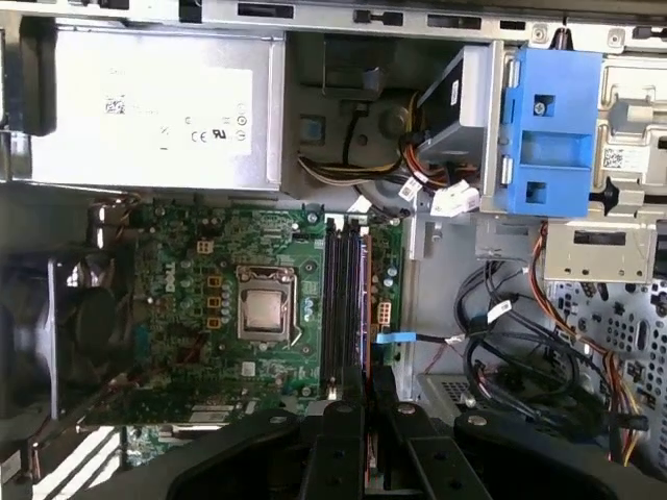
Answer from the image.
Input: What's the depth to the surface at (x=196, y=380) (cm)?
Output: Approx. 37 centimeters.
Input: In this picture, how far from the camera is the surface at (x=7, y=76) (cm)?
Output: Approx. 20 centimeters.
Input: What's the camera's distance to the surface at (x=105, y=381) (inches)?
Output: Approx. 11 inches.
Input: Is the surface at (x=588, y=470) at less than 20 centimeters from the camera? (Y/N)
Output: Y.
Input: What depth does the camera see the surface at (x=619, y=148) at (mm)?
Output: Approx. 215 millimeters.
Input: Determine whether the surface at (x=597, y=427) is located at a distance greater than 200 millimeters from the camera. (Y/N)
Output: Y.
